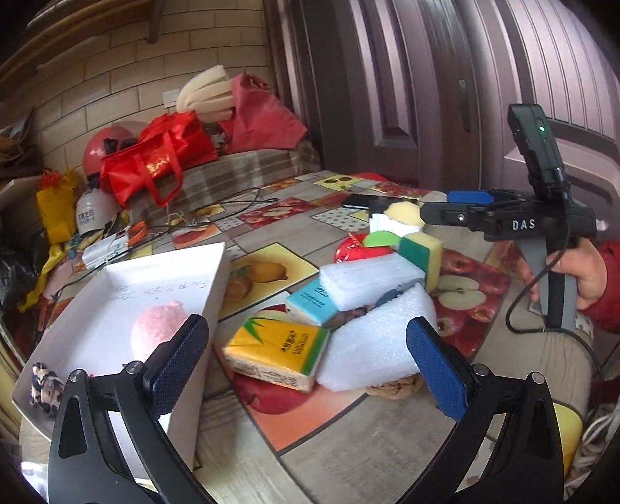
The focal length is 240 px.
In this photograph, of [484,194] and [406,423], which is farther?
[484,194]

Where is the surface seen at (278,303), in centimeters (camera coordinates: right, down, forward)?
(-3.2, 5.5, 26.1)

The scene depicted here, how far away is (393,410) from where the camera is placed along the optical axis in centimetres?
13.7

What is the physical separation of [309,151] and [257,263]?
0.678 metres

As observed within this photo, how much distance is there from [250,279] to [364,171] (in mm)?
880

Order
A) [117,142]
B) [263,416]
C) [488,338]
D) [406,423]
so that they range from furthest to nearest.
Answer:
[117,142], [488,338], [263,416], [406,423]

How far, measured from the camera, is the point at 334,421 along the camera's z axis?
137mm

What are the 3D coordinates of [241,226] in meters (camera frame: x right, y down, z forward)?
(-0.138, -0.059, 0.491)

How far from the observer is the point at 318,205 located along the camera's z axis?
21.51 inches

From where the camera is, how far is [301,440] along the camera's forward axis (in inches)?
4.98

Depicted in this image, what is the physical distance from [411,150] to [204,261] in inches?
31.85

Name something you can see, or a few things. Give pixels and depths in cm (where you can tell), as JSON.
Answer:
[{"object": "patterned scrunchie", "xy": [44, 381]}, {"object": "pink puff", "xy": [157, 329], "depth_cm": 17.2}, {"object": "white box", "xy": [166, 264], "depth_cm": 32.7}, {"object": "yellow tissue pack", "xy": [276, 354], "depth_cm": 16.4}, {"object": "teal tissue pack", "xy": [312, 302], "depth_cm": 21.4}]

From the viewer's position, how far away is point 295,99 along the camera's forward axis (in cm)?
88.9

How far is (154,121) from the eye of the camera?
0.630m

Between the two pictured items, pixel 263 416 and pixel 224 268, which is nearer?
pixel 263 416

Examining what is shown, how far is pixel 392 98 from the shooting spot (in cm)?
73.0

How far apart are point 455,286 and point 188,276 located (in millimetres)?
363

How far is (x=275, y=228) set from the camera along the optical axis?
45.0cm
